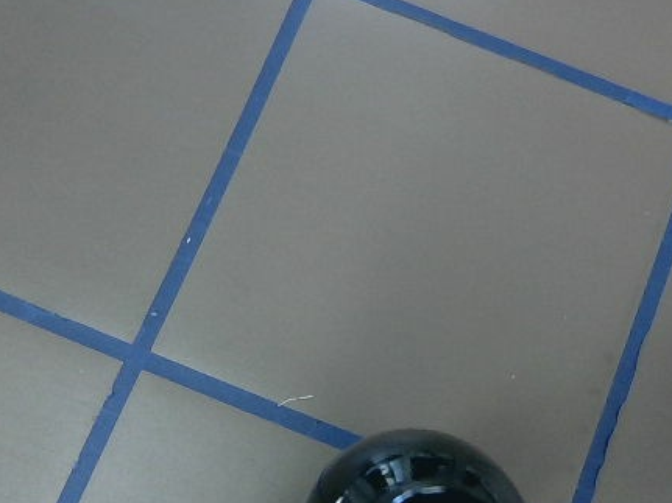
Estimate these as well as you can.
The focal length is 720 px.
The estimated depth of point (406,52) from the camera is 41.7 cm.
Taking depth into account, point (406,52) and point (442,165) are 7.0 cm apart.
Measured from the camera, point (286,354) is 37.8 cm away.
